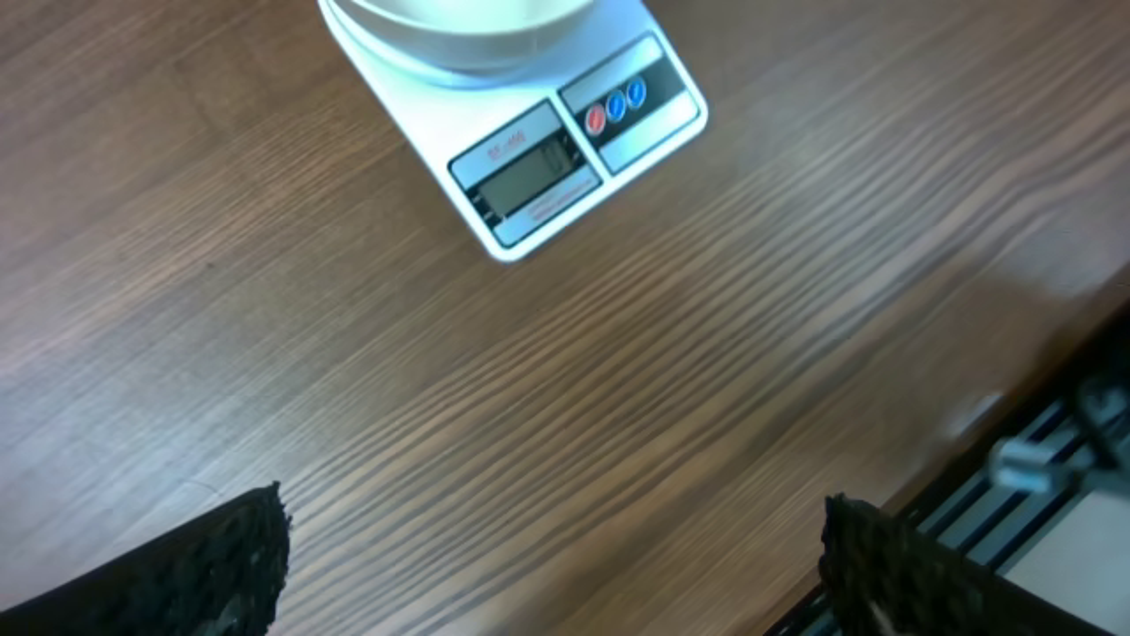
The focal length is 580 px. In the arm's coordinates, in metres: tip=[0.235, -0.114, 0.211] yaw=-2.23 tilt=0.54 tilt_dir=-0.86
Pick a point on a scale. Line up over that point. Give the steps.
Scale: at (535, 138)
Going straight down, the gripper lands at: (516, 411)
Offset right in the picture ≈ 0.006 m
Offset up in the picture ≈ 0.147 m
Picture right, in the arm's axes = (cos(yaw), sin(yaw)) = (cos(-2.23), sin(-2.23)) = (-0.612, -0.790)
Picture up, in the arm's axes = (-sin(yaw), cos(yaw)) = (0.790, -0.612)
Move = offset right · picture right + offset up · picture up = 0.006 · (-0.612, -0.790) + 0.147 · (0.790, -0.612) = (0.112, -0.095) m
New position = tip + move = (0.235, -0.114) + (0.112, -0.095) = (0.347, -0.209) m
Distance to move = √(0.112² + (-0.095)²) = 0.147 m
Lined up before moving (within 0.02 m)? 0.147 ≥ 0.02, so no
